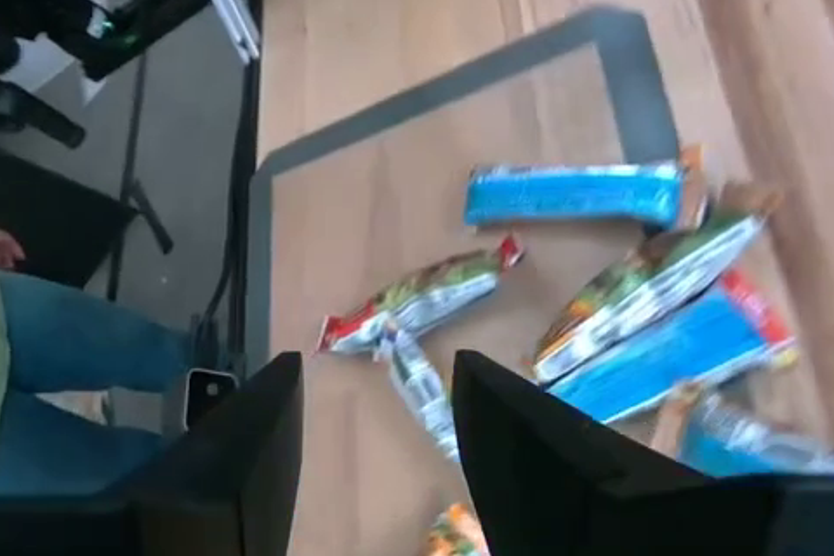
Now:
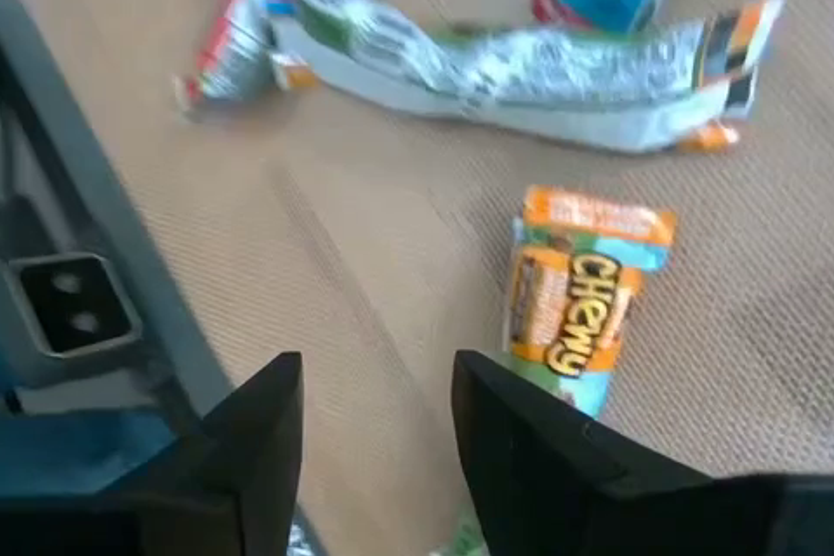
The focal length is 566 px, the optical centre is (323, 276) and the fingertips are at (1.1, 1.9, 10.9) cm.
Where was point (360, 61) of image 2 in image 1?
[407, 390]
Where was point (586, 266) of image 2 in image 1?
out of view
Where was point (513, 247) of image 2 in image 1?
[431, 526]
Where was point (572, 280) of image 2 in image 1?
out of view
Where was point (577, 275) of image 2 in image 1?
out of view
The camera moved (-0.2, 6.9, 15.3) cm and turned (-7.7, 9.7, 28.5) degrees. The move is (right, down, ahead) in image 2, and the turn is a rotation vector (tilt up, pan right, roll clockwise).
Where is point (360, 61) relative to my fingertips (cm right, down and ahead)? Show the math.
Same point in image 1: (407, 390)
Lens distortion: small
Without the rotation = (407, 390) rotated by (7.7, -9.7, -28.5) degrees = (338, 285)
Disparity in y = 285 - 61 = 224 px
Pixels from centre = 285 - 276 = 9 px
Depth = (focal length * move down - pixels from centre * move ahead) / disparity = (566 * 6.9 - 9 * 15.3) / 224 = (3905.4 - 137.7) / 224 = 3767.7 / 224 = 16.8 cm
Right of the camera = (x - centre x) * depth / focal length = (360 - 323) * 16.8 / 566 = 1.1 cm
Down from the camera = (y - centre y) * depth / focal length = (61 - 276) * 16.8 / 566 = -6.4 cm
Offset = (right, down, depth) - fingertips = (1.1, -6.4, 16.8) - (1.1, 1.9, 10.9) = (0.0, -8.3, 5.9) cm
Would closing now pinch that exact spot? no
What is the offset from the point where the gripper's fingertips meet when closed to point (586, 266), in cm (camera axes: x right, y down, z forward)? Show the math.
Same point in image 1: out of view, so can't triangulate
Depth ~ 14.8 cm
Right of the camera = (x - centre x) * depth / focal length = (586 - 323) * 14.8 / 566 = 6.9 cm
Down from the camera = (y - centre y) * depth / focal length = (266 - 276) * 14.8 / 566 = -0.3 cm
Offset = (right, down, depth) - fingertips = (6.9, -0.3, 14.8) - (1.1, 1.9, 10.9) = (5.8, -2.2, 3.9) cm
Would closing now pinch that exact spot? no
